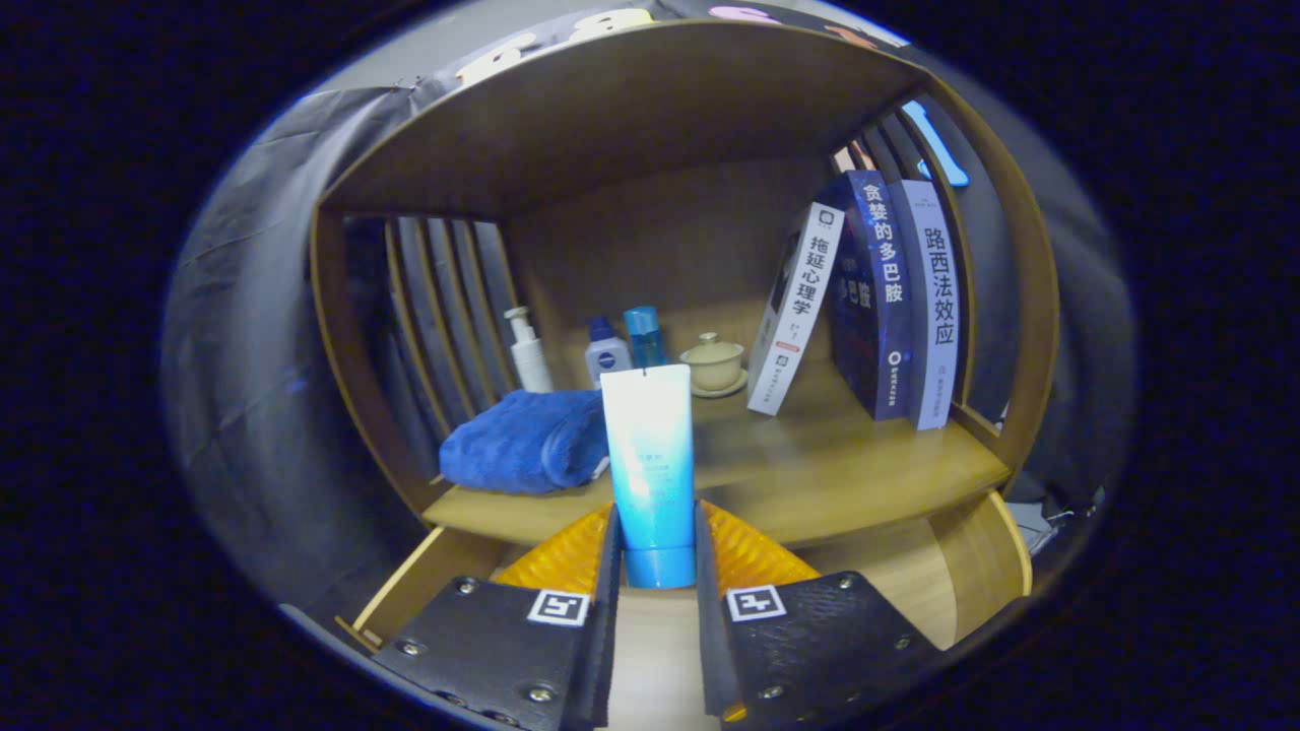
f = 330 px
Suppose I flip the picture like a mirror. Where does the white pump bottle at pixel (530,351) land relative to the books: left or right?
Right
Would the tube need a longer hook than the cream lidded cup to pull it in to the camera?
No
If the camera focused exactly on the translucent blue bottle at pixel (644,337), would the tube be blurred because it lies behind the focus or in front of the focus?
In front of the focus
Would shoving the books leftward bring it closer to the middle of the picture?
Yes
